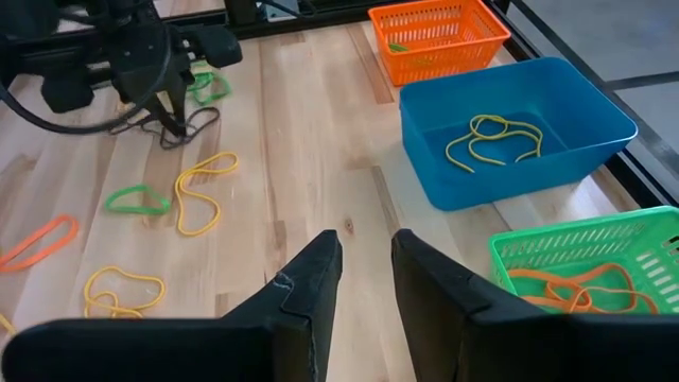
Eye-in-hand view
> In the direction the fingers point, how far is the blue basket @ (536, 91) ahead of the jaws?
30.7cm.
> how far ahead of the gripper tips is the green basket @ (630, 239) along its axis
15.0cm.
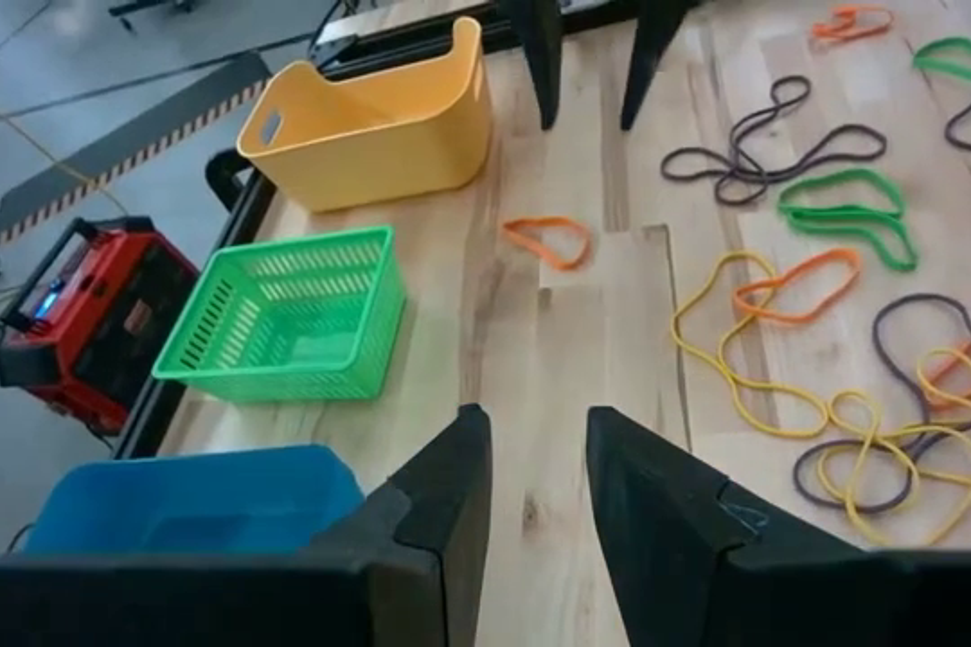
> In the direction the fingers point, how far is the green basket @ (285, 333) ahead of the jaws?
31.4cm.
> how far ahead of the gripper tips is the yellow basket @ (371, 137) along its axis
35.3cm.
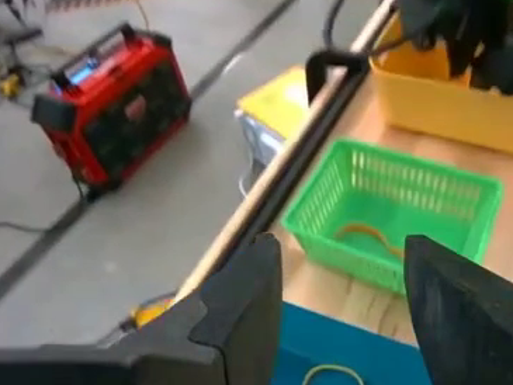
> In the direction the fingers point, how far is the yellow basket @ (432, 106) ahead of the jaws?
35.2cm.
> how far ahead of the gripper tips is the green basket @ (381, 188) along its axis
30.5cm.
